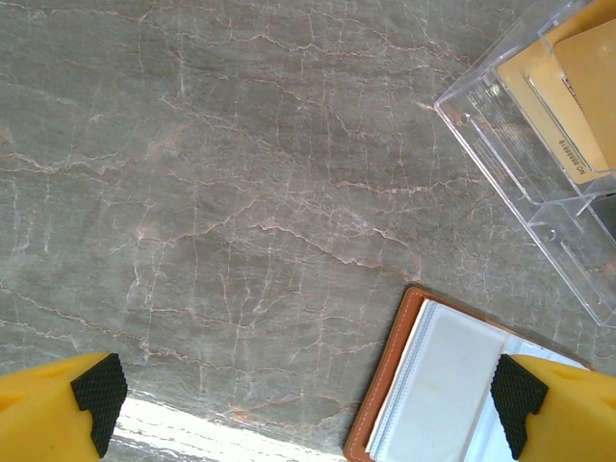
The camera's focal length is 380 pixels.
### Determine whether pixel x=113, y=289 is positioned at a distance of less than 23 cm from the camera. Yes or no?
Yes.

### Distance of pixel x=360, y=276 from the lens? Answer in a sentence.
Pixel x=360, y=276 sits 21.4 cm from the camera.

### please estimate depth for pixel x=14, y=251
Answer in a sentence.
The range from the camera to pixel x=14, y=251 is 17.0 cm.

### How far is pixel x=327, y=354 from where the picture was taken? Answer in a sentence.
In this image, the depth of pixel x=327, y=354 is roughly 21.1 cm.

